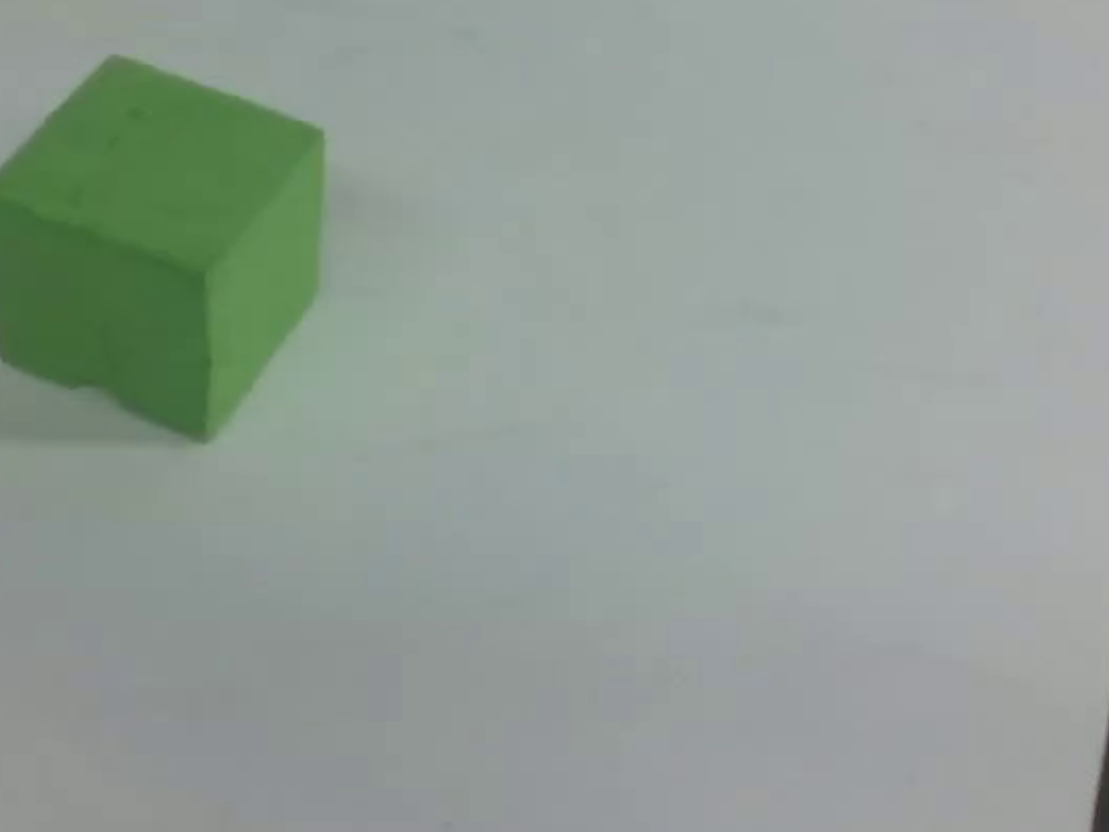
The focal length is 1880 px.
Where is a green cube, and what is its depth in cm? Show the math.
Pixel: (155, 203)
Edges: (93, 384), (207, 89)
Span in the image = √((207 - 93)² + (384 - 89)²) = 316 px
Real span ≈ 4.6 cm
Depth = focal length · real span / span in the image = 1880 · 4.6 / 316 = 27.4 cm
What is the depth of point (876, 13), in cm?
36.8
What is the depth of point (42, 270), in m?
0.261
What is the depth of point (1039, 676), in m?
0.260
